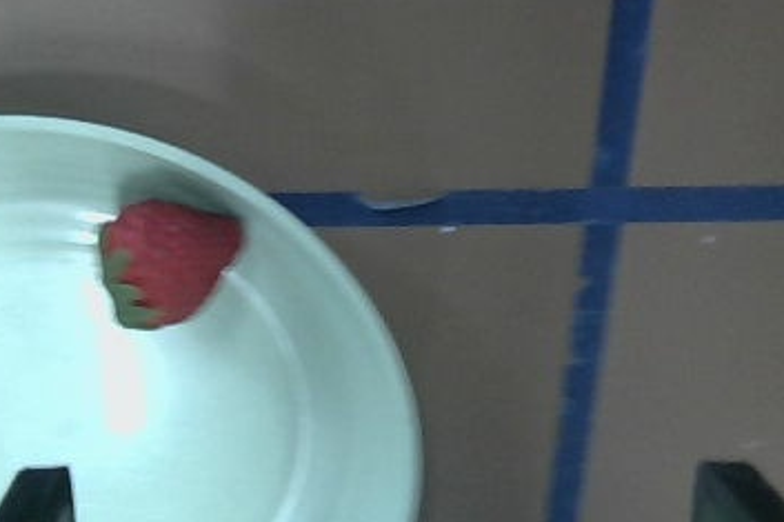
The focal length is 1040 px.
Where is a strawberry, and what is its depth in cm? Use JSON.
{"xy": [167, 252], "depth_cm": 23.9}
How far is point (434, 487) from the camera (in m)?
0.301
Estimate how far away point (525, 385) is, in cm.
28.8
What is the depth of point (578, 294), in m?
0.277
